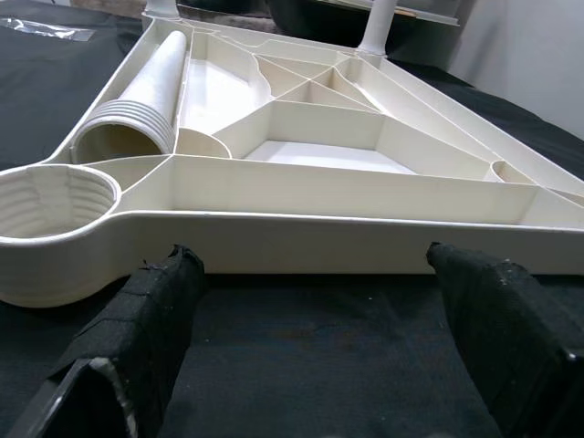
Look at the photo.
(1) what is distance of the spot at pixel x=414, y=379 to the camera
a: 5.6 inches
b: 9.8 inches
Solution: a
(2) Next, the distance between the spot at pixel x=484, y=274 and the spot at pixel x=265, y=372.
a: 3.4 inches
b: 1.8 inches
c: 1.0 inches
Solution: a
(3) is the spot at pixel x=307, y=421 closer than 2 inches to the camera
a: Yes
b: No
Solution: b
(4) Report the depth value at the spot at pixel x=519, y=316.
a: 2.7 inches
b: 5.7 inches
c: 26.0 inches
d: 12.2 inches
Solution: a
(5) Estimate depth: the spot at pixel x=71, y=32.
a: 9.6 inches
b: 18.4 inches
c: 35.4 inches
d: 68.1 inches
Solution: b
